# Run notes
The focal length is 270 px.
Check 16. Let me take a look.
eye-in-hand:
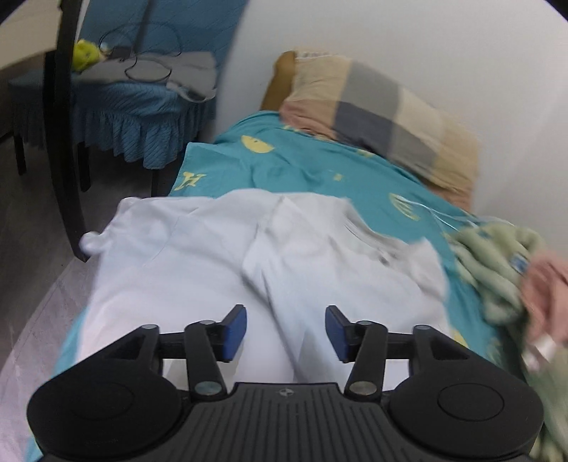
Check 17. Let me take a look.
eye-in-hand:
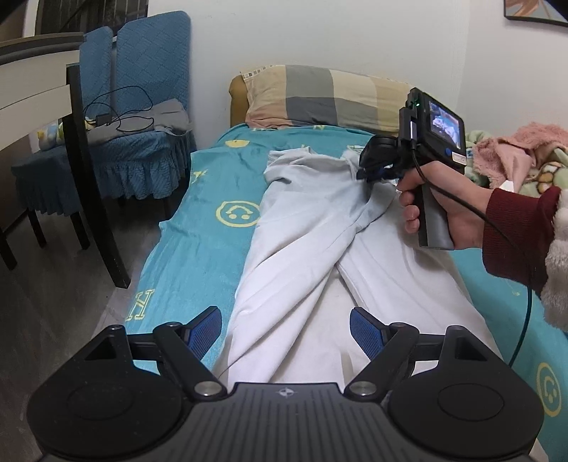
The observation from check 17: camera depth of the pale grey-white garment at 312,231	302 mm
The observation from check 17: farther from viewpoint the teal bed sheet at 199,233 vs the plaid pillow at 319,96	the plaid pillow
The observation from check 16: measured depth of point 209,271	234 mm
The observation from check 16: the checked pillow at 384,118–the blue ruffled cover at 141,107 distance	653 mm
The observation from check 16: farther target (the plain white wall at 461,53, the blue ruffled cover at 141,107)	the plain white wall
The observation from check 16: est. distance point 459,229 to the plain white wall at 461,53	722 mm
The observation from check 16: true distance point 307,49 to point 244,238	790 mm
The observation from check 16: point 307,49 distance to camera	699 mm
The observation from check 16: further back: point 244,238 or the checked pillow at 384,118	the checked pillow at 384,118
